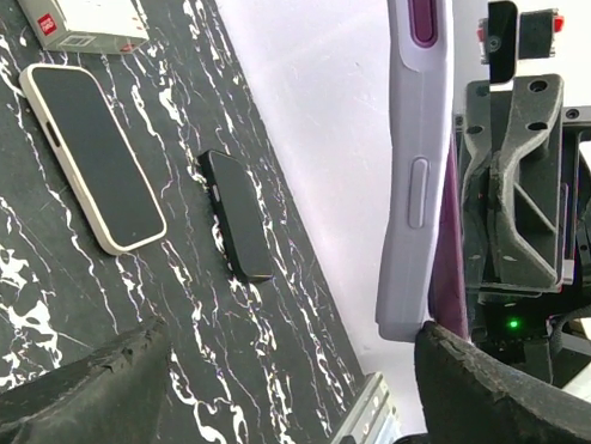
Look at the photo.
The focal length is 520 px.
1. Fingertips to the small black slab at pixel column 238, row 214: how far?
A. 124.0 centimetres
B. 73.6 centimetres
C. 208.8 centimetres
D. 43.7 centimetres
D
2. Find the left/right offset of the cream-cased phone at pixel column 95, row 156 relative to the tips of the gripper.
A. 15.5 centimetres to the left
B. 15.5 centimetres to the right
A
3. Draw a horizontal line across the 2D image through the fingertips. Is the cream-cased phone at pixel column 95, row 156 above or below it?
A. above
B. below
A
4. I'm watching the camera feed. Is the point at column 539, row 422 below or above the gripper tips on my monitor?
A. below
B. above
A
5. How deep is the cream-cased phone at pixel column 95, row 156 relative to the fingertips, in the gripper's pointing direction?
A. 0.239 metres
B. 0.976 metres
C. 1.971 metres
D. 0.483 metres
A
